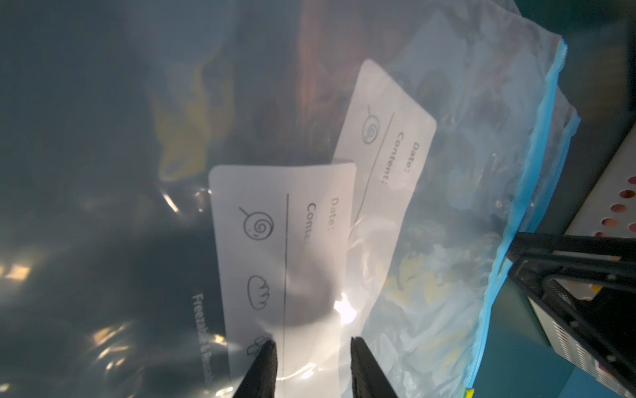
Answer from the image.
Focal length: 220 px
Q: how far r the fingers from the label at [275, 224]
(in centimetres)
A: 5.3 cm from the fingertips.
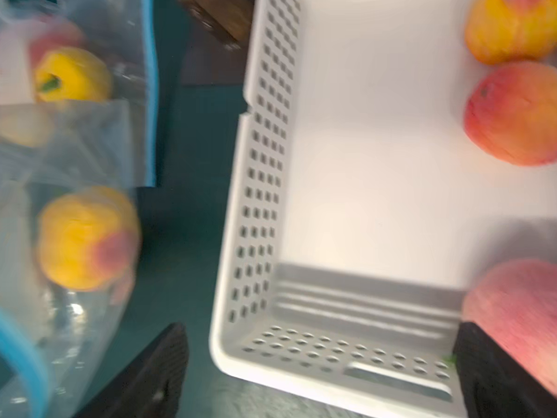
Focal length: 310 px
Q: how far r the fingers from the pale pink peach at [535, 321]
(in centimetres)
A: 17.1 cm from the fingertips.
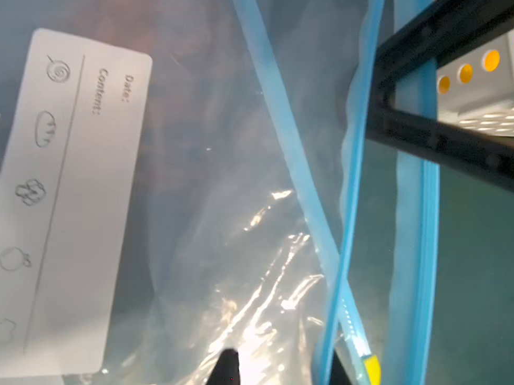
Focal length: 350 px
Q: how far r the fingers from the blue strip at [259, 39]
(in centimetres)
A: 14.5 cm from the fingertips.
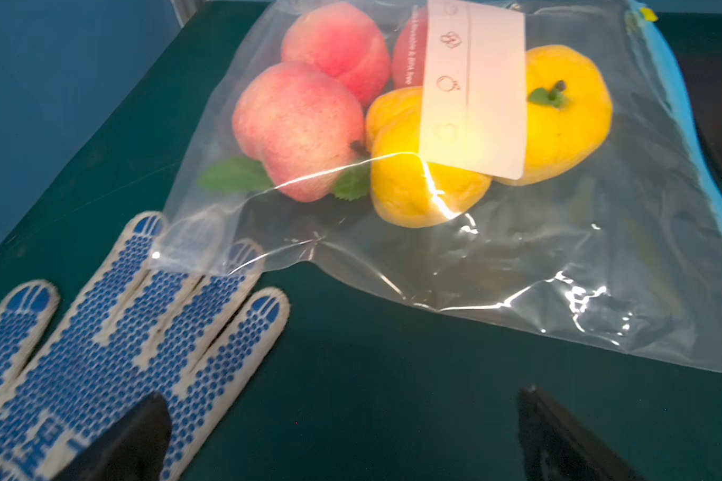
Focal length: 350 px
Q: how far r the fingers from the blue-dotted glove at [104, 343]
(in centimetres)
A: 15.4 cm from the fingertips.
